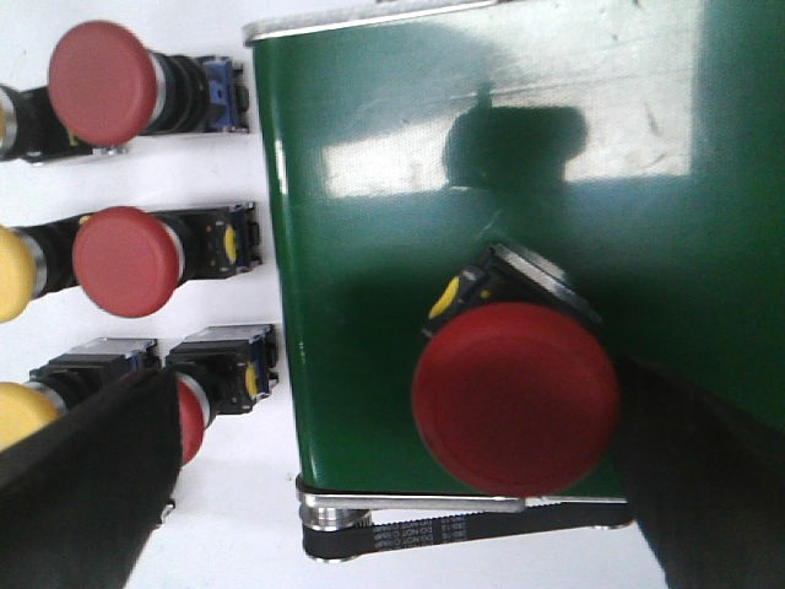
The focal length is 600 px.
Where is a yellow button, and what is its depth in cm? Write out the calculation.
Pixel: (17, 264)
Endpoints: (18, 237), (18, 314)
Span in pixels = 314 - 237 = 77 px
True span ~ 2.8 cm
Distance = focal length * true span / span in pixels = 600 * 2.8 / 77 = 21.8 cm
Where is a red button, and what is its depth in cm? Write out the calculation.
Pixel: (516, 392)
Endpoints: (413, 400), (618, 400)
Span in pixels = 618 - 413 = 205 px
True span ~ 3.7 cm
Distance = focal length * true span / span in pixels = 600 * 3.7 / 205 = 10.8 cm
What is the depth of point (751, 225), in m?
0.17
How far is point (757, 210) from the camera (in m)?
0.16
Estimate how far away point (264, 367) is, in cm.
26.2
